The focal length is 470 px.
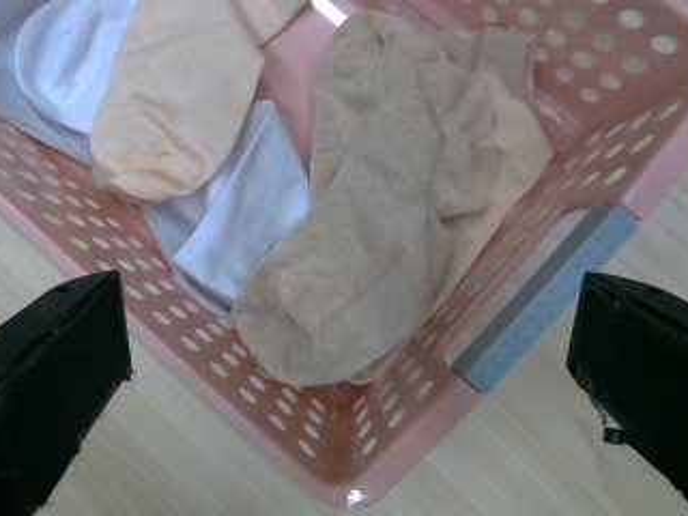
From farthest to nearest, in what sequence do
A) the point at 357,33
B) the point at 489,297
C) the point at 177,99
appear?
the point at 357,33
the point at 177,99
the point at 489,297

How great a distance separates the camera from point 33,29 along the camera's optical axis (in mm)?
229

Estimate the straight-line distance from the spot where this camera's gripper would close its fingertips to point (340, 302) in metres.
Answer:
0.098

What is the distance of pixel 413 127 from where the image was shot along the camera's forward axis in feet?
0.752

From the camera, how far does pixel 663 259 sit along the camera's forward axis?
247mm

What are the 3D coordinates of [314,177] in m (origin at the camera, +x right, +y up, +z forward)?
(-0.015, 0.041, 0.236)

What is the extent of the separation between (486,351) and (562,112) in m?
0.144

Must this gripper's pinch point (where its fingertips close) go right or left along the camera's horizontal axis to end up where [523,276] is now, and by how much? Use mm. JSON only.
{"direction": "right", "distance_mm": 70}

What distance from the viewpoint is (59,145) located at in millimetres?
238

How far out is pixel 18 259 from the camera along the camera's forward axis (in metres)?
0.246

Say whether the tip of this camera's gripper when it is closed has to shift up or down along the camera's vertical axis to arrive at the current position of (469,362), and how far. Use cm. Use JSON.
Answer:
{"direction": "down", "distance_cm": 3.0}

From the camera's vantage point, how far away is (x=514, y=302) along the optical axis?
0.565ft

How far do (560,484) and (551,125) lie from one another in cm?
18.3

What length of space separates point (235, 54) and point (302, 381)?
0.158m

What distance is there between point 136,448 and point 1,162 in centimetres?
16.1

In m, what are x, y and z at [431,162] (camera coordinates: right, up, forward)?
(0.041, 0.046, 0.228)

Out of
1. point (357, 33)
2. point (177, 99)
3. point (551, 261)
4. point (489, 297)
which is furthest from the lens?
point (357, 33)

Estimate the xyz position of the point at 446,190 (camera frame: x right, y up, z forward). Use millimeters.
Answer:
(49, 33, 231)

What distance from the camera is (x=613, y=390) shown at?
0.084 metres

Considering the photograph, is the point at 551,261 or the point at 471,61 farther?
the point at 471,61

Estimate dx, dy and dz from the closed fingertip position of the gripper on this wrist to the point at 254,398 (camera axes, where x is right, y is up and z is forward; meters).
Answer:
(-0.035, -0.048, 0.067)

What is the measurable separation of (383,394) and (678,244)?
170 mm

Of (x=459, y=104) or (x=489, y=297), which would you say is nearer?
(x=489, y=297)

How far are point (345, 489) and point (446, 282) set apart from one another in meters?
0.110

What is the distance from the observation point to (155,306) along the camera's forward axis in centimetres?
18.2

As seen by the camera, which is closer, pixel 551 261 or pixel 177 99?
pixel 551 261

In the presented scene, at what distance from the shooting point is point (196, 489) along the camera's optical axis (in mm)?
247
